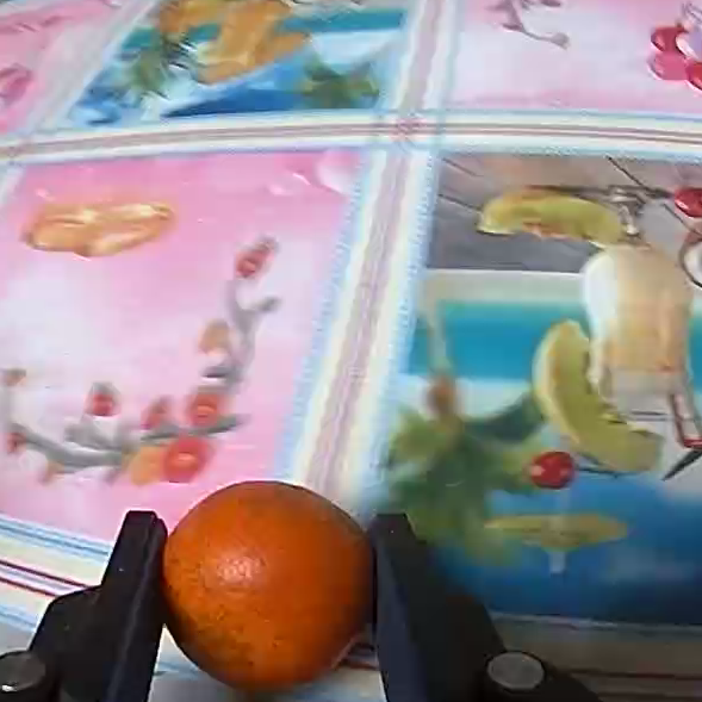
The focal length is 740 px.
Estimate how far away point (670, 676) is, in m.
0.103
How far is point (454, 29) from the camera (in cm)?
24.2
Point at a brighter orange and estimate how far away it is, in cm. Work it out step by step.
Position in the image: (263, 571)
Opposite edges: (165, 585), (371, 585)
Size in pixels = 371 - 165 = 206 px
Actual size: about 3.0 cm
Depth = focal length * actual size / size in pixels = 740 * 3.0 / 206 = 10.8 cm
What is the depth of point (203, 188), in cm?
21.6
